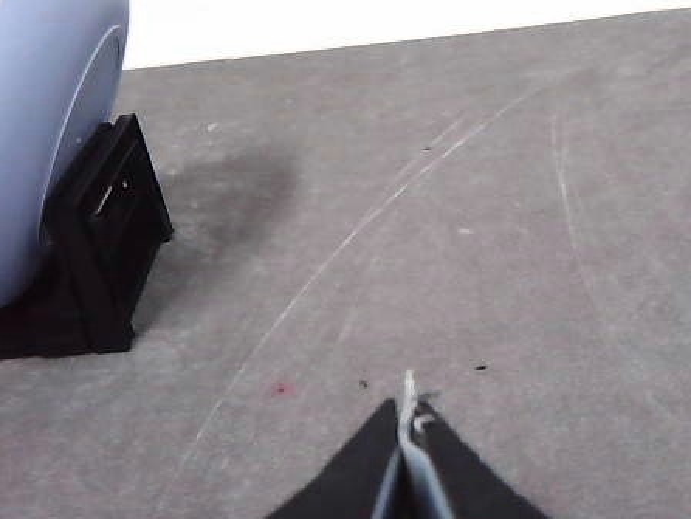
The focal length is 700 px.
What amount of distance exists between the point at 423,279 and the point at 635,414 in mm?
135

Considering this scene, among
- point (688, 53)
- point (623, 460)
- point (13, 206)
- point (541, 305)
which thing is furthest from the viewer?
point (688, 53)

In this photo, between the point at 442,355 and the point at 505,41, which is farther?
the point at 505,41

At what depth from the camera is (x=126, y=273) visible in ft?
1.21

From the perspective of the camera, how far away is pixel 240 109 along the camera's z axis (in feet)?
2.06

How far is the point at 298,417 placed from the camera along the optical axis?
298 mm

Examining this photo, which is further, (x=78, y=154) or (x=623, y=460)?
(x=78, y=154)

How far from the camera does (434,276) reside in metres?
0.37

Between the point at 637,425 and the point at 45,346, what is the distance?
10.82 inches

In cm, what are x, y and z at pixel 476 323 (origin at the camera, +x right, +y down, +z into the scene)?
(6.4, 3.1, 33.5)

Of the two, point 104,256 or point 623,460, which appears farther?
point 104,256

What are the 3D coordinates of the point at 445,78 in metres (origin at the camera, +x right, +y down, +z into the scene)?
(0.091, -0.166, 0.639)

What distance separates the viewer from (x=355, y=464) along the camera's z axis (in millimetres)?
99

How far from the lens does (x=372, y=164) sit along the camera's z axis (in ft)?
1.65

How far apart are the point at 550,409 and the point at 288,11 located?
576 millimetres

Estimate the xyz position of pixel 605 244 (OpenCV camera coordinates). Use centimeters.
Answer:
(14.4, -0.9, 37.9)

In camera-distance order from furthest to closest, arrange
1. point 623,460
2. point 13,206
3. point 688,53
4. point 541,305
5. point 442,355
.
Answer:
point 688,53, point 541,305, point 442,355, point 13,206, point 623,460

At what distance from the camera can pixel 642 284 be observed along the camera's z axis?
0.34 metres

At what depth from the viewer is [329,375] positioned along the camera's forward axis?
0.32m

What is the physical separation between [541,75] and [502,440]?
0.43 metres

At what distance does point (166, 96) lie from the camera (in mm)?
671

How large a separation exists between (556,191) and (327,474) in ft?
1.22

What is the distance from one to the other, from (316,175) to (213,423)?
237 mm
